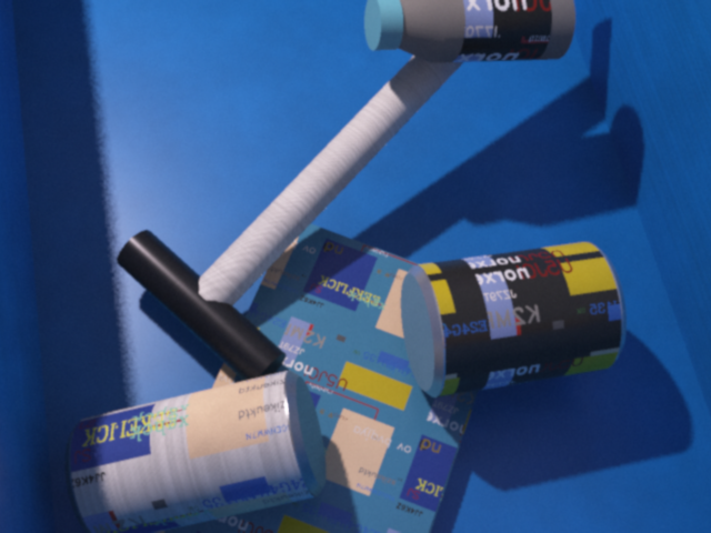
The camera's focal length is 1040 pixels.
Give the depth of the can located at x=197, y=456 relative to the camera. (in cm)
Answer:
51.2
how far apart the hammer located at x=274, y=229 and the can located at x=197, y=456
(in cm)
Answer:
14.5
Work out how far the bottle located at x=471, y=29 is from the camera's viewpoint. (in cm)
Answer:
57.9
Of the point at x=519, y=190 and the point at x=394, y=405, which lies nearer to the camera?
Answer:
point at x=394, y=405
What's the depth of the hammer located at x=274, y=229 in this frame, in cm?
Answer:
59.4
